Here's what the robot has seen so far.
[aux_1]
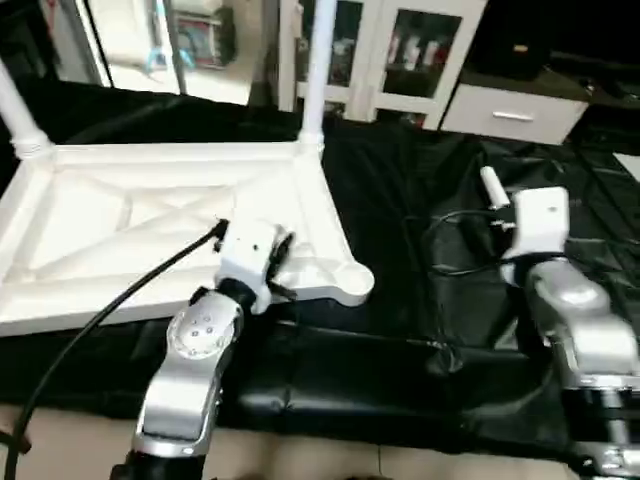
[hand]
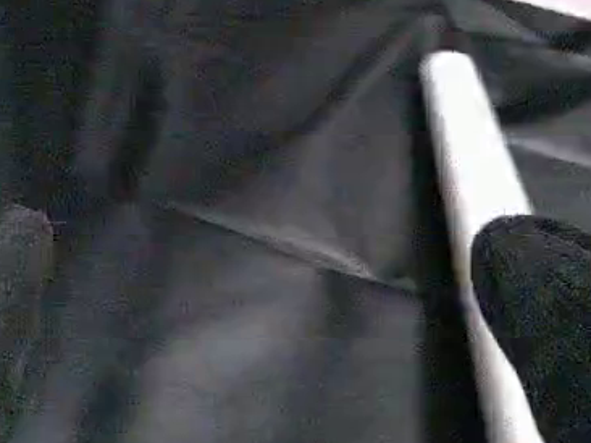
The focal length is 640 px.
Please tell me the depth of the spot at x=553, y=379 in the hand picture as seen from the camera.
Estimated at 8.2 centimetres.

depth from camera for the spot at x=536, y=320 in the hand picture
Looks like 8.4 centimetres.

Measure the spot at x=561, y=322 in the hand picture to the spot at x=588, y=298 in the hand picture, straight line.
About 0.5 centimetres apart.

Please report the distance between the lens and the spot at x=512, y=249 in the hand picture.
The depth is 9.1 centimetres.

